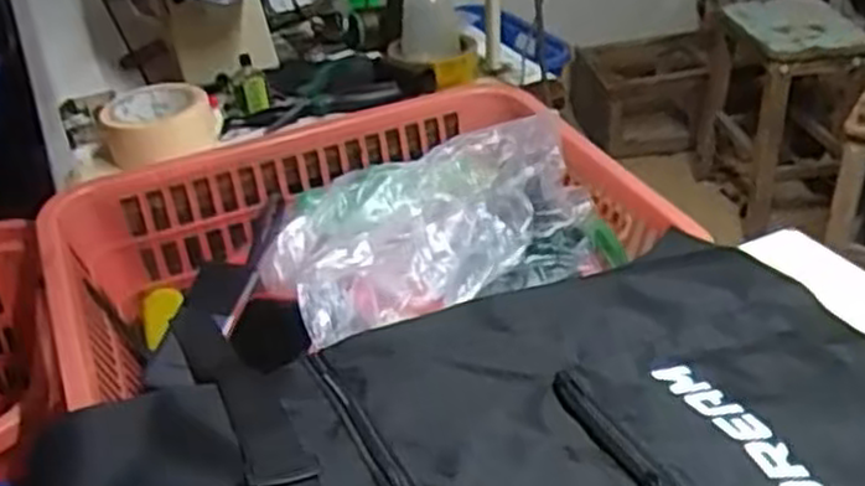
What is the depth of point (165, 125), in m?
0.86
